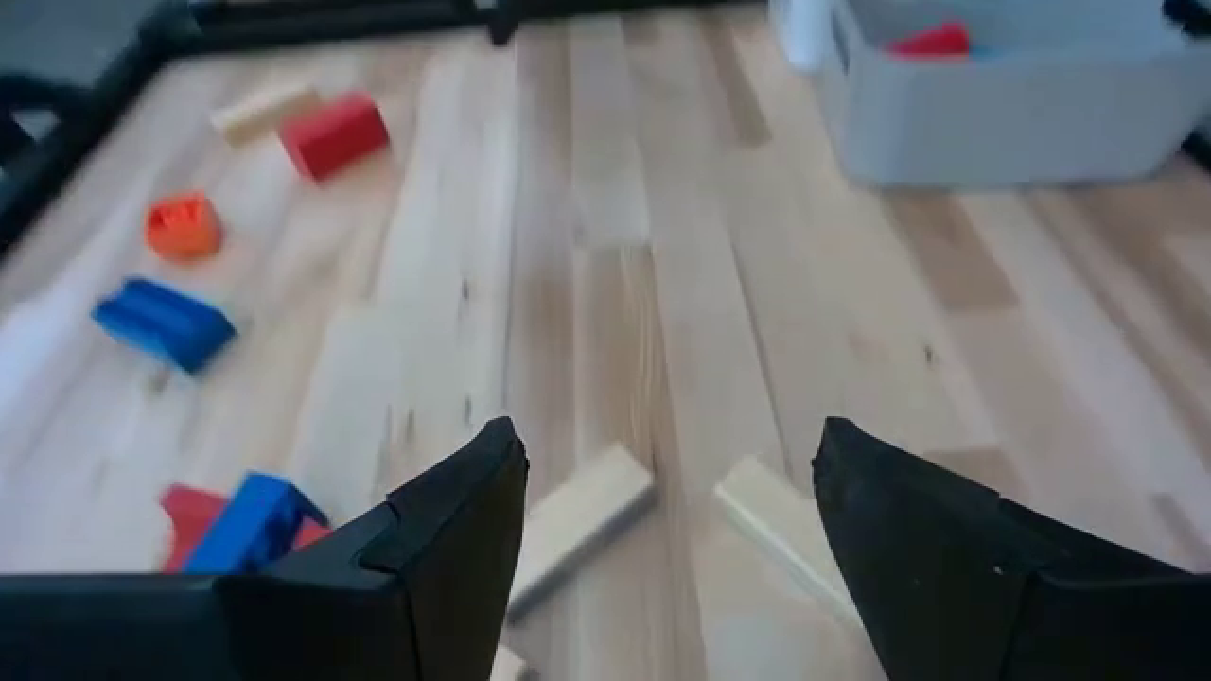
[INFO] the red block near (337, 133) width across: 3.8 centimetres
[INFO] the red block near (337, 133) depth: 40.2 centimetres
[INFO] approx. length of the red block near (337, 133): 6.3 centimetres
